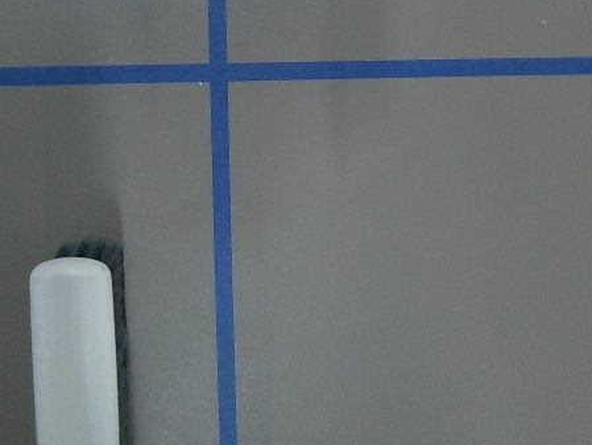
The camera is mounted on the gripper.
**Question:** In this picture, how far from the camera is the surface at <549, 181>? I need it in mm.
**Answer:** 362 millimeters

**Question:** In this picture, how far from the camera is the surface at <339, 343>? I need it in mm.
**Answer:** 357 millimeters

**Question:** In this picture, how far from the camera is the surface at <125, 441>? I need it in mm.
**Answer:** 347 millimeters

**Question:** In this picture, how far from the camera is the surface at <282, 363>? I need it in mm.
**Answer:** 354 millimeters

